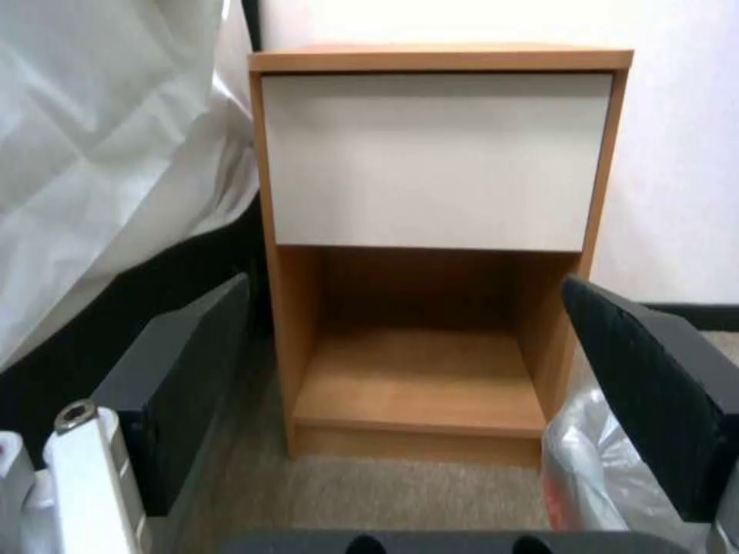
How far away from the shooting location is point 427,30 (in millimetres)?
632

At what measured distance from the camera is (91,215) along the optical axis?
20.9cm

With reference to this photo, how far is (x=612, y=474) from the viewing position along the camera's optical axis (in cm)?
24.1

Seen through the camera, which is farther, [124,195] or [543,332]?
[543,332]

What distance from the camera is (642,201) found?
27.47 inches

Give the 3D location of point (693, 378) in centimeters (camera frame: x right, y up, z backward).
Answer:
(6.3, -1.5, -7.3)

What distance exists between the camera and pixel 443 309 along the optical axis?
2.352ft

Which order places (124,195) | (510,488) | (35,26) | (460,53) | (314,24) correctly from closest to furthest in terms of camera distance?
(35,26) → (124,195) → (460,53) → (510,488) → (314,24)

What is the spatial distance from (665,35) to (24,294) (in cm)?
83.4

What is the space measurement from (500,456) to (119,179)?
1.666ft

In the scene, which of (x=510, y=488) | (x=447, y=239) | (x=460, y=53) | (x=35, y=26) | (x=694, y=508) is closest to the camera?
(x=694, y=508)

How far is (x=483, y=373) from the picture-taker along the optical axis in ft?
1.923

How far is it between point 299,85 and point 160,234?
0.168 metres

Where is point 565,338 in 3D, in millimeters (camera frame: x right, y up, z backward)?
(245, -58, -470)

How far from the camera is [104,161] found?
216 mm

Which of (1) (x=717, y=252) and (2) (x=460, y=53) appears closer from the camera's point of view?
(2) (x=460, y=53)

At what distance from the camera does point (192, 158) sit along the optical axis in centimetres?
37.3

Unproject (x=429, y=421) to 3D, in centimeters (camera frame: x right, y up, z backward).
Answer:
(8.1, -14.9, -51.8)

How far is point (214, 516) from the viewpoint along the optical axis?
48.6cm

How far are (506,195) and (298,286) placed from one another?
0.971ft

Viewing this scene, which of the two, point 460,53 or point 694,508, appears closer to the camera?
point 694,508

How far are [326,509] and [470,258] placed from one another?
16.57 inches

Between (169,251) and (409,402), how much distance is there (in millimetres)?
350
